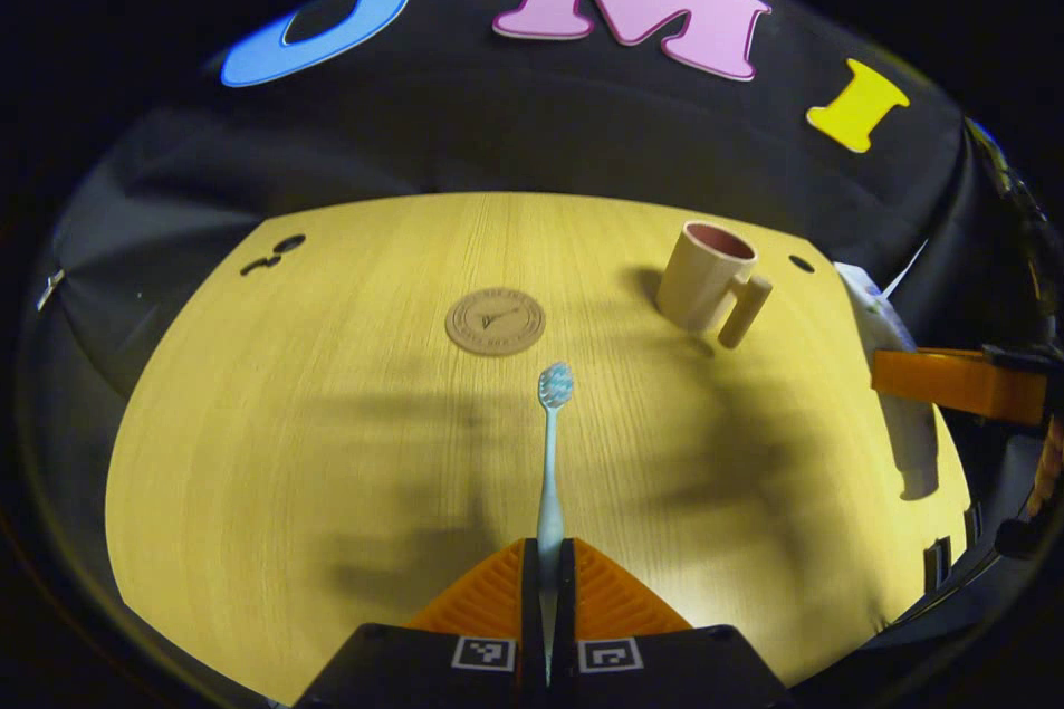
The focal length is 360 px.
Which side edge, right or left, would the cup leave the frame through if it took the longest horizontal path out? left
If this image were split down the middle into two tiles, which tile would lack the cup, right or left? left
